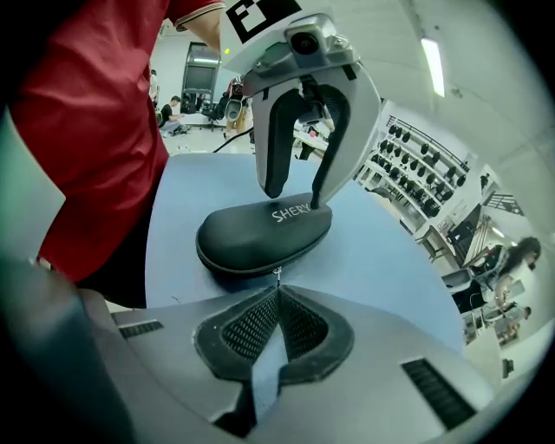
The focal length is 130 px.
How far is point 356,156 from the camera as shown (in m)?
0.076

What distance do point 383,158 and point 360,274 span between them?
3.716 metres

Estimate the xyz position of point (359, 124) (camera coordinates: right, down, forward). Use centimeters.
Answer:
(5.4, -6.4, 6.7)

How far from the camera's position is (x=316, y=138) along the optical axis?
1.477 m

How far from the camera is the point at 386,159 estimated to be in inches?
96.70

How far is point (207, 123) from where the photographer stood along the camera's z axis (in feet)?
10.234

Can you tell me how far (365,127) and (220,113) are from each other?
4.581 m

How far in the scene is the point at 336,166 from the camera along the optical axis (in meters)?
0.083

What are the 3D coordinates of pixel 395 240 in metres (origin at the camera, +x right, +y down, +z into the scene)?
(0.307, 0.054, 0.276)

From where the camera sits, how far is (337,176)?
0.281 ft

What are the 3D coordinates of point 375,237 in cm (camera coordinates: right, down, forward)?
(21.9, 3.8, 25.7)

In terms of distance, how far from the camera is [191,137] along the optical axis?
245.0 cm

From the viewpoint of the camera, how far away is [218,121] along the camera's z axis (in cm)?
318.3

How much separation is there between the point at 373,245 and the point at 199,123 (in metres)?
4.781

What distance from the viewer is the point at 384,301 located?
0.491ft

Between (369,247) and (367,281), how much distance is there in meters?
0.083
